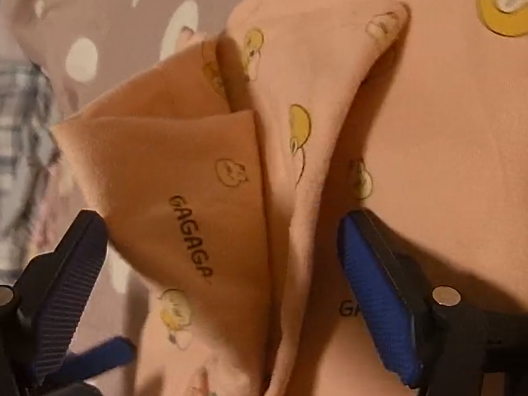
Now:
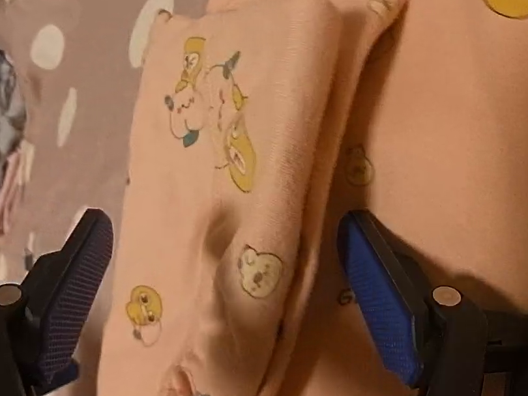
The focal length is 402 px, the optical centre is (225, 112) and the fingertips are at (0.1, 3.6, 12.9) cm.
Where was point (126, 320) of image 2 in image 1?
[161, 325]
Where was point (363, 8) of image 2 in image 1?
[363, 31]
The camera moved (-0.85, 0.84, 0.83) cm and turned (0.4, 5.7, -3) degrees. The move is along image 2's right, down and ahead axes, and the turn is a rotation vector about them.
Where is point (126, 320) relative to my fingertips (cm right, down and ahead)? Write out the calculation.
Match in image 1: (161, 325)
Lens distortion: too large to triangulate
Depth ≈ 15.6 cm
Right of the camera ≈ -4.3 cm
Down from the camera ≈ 9.2 cm
Offset = (right, down, depth) − fingertips = (-4.3, 9.2, 15.6) − (0.1, 3.6, 12.9) = (-4.4, 5.6, 2.7) cm
Would the fingertips close on that exact spot? no
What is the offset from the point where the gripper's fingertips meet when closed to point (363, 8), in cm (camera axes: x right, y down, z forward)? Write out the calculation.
Match in image 1: (363, 31)
Lens distortion: significant, but it mostly cancels in the depth
Without the rotation = (363, 31) rotated by (-0.4, -5.7, 3) degrees = (323, 42)
Shift in x = 323 − 363 = -40 px
Pixels from centre = 323 − 225 = 98 px
Depth = (focal length × move right − pixels from centre × move ahead) ÷ shift = (402 × (-0.85) − 98 × 0.83) ÷ (-40) = (-341.7 − 81.34) ÷ (-40) = -423.04 ÷ (-40) = 10.6 cm
Right of the camera ≈ 3.9 cm
Down from the camera ≈ -2.9 cm
Offset = (right, down, depth) − fingertips = (3.9, -2.9, 10.6) − (0.1, 3.6, 12.9) = (3.8, -6.5, -2.3) cm
Would the fingertips close on that exact spot? no
